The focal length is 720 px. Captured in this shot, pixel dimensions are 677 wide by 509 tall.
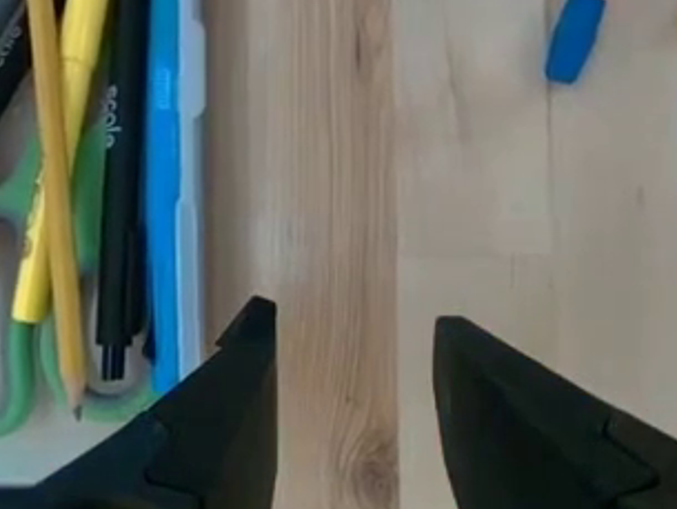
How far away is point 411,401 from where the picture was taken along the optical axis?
0.688 feet

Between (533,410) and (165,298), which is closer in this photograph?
(533,410)

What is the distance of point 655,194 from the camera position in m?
0.20

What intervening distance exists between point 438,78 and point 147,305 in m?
0.11

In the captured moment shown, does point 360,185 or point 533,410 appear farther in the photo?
point 360,185

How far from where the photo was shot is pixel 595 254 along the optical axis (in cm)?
20.6

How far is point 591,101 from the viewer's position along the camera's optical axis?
0.681 ft

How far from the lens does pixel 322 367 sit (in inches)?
8.36

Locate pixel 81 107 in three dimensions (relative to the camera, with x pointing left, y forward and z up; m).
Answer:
(0.073, 0.198, 0.041)

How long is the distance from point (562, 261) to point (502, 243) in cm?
1.7

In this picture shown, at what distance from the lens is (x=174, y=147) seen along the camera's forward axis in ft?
0.64

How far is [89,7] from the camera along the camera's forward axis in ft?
0.65

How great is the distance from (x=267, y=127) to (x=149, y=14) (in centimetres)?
4.7

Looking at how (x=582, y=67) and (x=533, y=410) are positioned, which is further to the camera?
(x=582, y=67)

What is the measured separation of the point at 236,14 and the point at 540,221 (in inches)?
4.33

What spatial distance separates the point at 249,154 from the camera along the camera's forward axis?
0.22 metres

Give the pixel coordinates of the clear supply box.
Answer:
[183, 301]

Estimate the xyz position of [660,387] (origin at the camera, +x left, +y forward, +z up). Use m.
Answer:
(-0.088, 0.204, -0.036)
